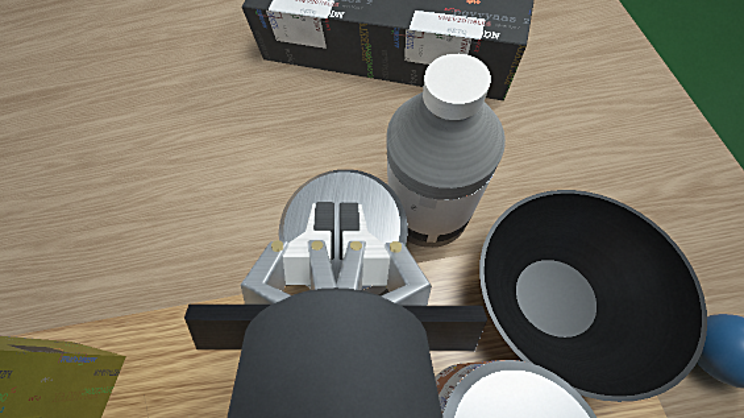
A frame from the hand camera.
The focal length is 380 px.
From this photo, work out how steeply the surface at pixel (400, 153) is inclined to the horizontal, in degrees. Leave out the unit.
58

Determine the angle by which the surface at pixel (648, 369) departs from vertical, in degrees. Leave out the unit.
27

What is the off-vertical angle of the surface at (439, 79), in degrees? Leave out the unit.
90

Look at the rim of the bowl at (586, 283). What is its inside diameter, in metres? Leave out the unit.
0.121

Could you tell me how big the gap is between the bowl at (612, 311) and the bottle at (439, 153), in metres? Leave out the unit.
0.016

